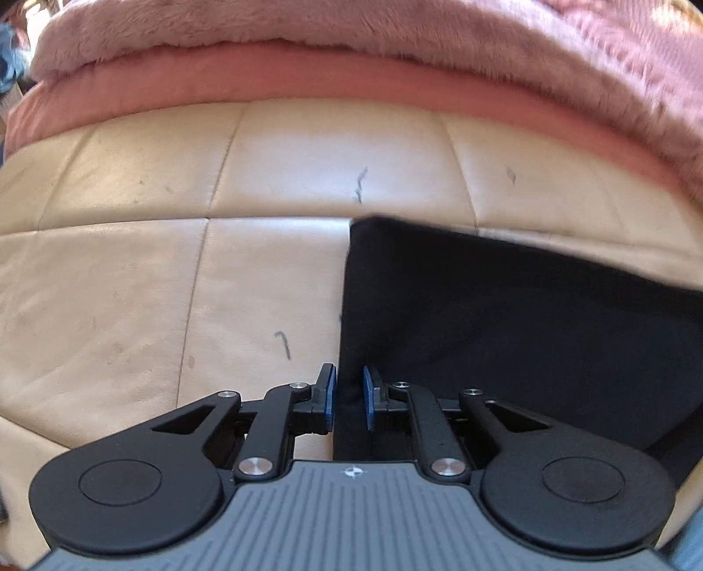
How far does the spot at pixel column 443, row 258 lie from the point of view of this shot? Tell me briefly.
194 mm, roughly.
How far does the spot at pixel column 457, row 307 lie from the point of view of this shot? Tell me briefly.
186 mm, roughly.
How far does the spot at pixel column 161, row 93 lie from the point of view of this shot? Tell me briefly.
276 mm, roughly.
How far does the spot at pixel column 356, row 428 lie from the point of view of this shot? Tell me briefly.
157 mm, roughly.
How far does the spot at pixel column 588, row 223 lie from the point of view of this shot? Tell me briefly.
255 mm, roughly.
